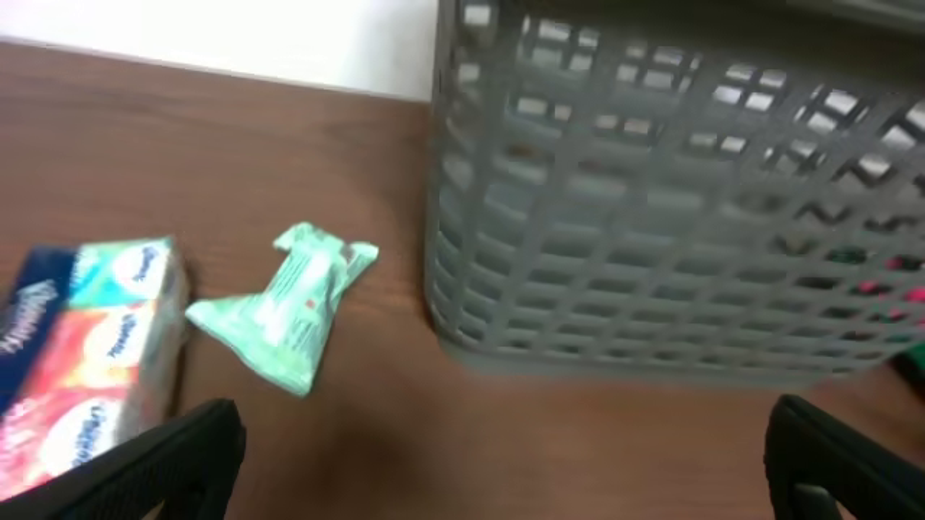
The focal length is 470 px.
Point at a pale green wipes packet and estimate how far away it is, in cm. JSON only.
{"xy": [270, 325], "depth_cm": 29.1}
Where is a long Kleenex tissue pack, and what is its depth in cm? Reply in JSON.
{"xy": [91, 332], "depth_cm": 23.7}
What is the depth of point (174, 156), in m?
0.43
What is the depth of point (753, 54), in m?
0.15
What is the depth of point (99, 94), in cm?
47.6
